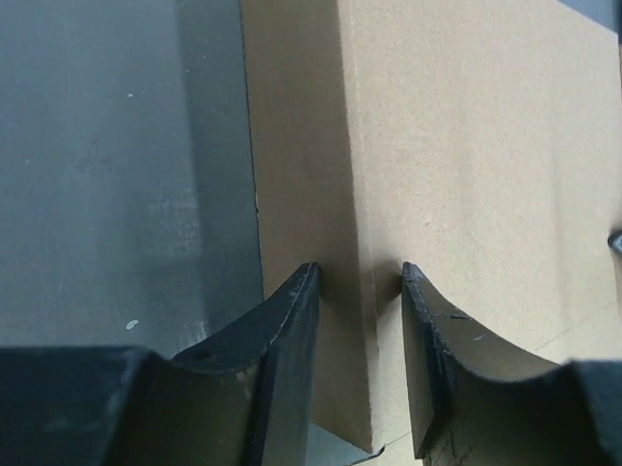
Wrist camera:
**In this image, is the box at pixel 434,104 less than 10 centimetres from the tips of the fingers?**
Yes

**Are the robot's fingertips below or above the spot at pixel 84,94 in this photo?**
Below

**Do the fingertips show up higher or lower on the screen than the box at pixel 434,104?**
Lower

